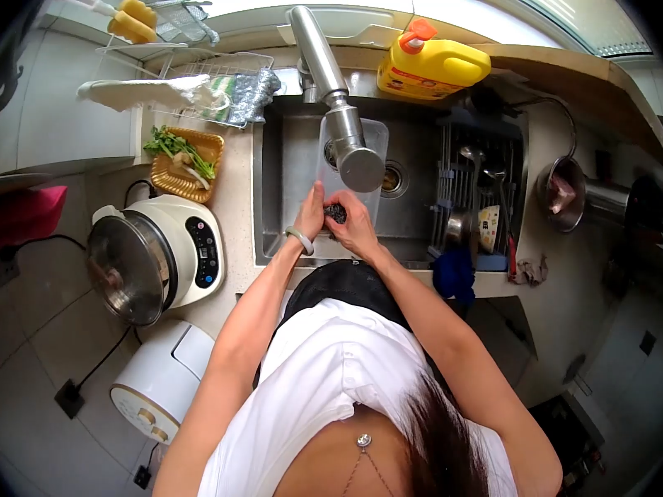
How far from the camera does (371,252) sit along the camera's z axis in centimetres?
44.8

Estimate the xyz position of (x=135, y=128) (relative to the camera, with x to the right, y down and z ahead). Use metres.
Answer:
(-0.446, -0.284, 0.406)

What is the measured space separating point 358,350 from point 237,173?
0.424 m

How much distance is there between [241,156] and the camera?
1.629 feet

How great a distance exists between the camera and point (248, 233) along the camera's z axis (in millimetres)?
542

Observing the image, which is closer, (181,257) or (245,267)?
(181,257)

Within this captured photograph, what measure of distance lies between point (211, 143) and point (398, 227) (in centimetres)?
55.9

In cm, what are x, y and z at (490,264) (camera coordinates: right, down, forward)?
(40.9, 3.7, 56.5)

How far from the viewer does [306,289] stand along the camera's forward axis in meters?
0.455

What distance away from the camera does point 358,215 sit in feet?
1.449

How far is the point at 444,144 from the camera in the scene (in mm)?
546

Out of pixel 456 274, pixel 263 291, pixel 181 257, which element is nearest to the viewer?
pixel 263 291

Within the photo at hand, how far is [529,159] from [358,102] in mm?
870

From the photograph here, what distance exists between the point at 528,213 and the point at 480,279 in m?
0.231

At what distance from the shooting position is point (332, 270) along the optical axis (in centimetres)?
45.0

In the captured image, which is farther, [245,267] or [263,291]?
[245,267]

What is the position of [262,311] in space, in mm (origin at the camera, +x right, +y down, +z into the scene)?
(-109, 100, 388)

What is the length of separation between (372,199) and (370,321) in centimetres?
24.4

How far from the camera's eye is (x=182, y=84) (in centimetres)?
19.9

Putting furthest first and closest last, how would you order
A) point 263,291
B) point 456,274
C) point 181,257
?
point 456,274, point 181,257, point 263,291

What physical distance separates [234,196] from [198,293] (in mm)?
233

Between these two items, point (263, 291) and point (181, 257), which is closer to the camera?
point (263, 291)

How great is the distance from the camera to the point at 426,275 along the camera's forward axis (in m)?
0.555
